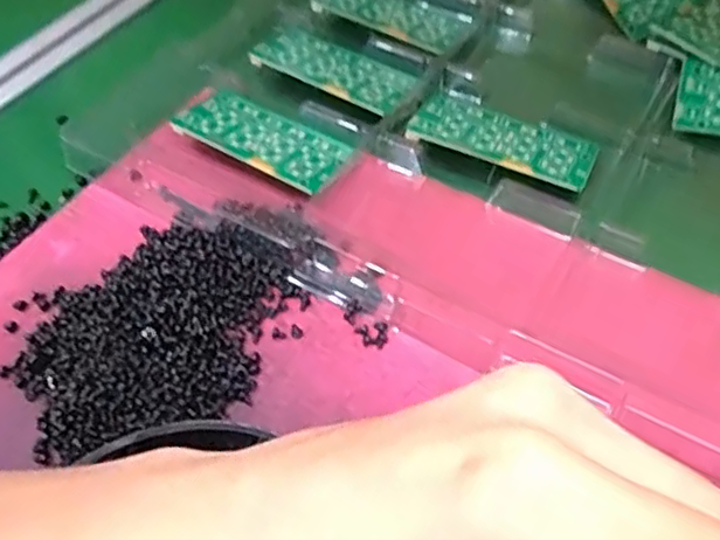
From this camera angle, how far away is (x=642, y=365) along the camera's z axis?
0.315m

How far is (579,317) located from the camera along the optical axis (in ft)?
1.074

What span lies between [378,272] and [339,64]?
0.472 feet

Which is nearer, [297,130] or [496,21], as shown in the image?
[297,130]

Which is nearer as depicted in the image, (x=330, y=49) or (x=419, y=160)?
(x=419, y=160)

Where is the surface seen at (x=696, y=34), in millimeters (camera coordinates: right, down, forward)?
(188, -132, 415)

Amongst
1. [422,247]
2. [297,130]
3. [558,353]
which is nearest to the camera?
[558,353]

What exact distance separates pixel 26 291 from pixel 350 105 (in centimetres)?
18.9

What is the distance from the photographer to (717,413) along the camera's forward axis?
11.81 inches

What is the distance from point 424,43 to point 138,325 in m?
0.236

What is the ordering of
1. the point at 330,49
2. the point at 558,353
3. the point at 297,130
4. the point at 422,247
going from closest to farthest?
the point at 558,353 → the point at 422,247 → the point at 297,130 → the point at 330,49

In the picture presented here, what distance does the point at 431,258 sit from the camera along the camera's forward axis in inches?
14.02

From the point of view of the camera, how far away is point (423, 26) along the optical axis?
450 mm

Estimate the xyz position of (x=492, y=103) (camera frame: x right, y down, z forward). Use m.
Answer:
(0.075, -0.095, 0.421)

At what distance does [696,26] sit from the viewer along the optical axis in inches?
16.50

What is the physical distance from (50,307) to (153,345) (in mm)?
62

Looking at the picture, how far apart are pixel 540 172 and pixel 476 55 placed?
0.389 feet

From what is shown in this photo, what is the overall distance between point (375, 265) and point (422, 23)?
18.0 centimetres

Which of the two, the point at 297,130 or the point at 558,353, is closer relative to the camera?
the point at 558,353

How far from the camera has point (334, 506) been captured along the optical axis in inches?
4.98

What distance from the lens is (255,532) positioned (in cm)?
13.3

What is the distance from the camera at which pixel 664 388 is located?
30.7 cm

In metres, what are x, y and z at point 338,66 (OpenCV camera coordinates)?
(-0.012, -0.118, 0.427)
